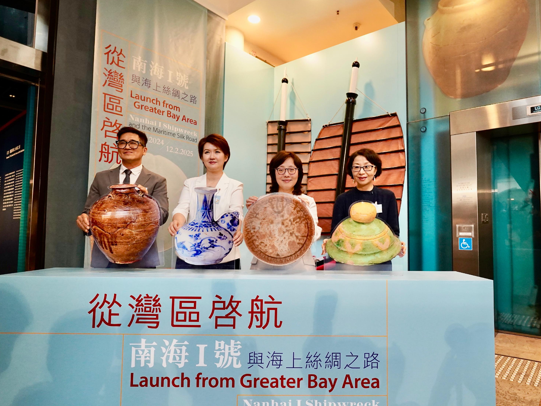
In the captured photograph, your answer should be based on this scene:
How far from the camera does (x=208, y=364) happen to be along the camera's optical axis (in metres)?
1.46

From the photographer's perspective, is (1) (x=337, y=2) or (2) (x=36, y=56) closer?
(2) (x=36, y=56)

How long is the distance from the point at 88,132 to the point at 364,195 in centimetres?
259

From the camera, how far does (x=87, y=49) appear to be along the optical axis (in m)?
3.33

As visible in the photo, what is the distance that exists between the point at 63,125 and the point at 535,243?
4687 mm

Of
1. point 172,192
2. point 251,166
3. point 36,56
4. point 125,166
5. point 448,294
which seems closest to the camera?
point 448,294

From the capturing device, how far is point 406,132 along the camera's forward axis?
3963 mm

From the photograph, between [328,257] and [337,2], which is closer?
[328,257]

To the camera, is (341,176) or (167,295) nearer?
(167,295)

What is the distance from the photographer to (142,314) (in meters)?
1.47

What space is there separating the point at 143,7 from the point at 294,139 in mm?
2301

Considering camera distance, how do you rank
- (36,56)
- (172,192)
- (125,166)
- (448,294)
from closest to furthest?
(448,294) < (125,166) < (36,56) < (172,192)

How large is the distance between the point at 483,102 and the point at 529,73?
430mm

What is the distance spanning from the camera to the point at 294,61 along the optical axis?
4968mm

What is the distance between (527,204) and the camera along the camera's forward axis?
358 cm

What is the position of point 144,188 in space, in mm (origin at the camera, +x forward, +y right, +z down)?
(1559, -550, -60)

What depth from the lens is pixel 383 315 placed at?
1.44 metres

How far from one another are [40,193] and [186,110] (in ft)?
5.70

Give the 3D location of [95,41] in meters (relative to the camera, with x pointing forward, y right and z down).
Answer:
(3.34, -1.63, -1.49)

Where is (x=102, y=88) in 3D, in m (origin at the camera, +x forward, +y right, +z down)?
(3.35, -1.57, -1.06)

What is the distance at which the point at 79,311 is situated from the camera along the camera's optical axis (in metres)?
1.46

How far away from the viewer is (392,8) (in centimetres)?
468

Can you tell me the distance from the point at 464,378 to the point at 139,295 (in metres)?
1.38
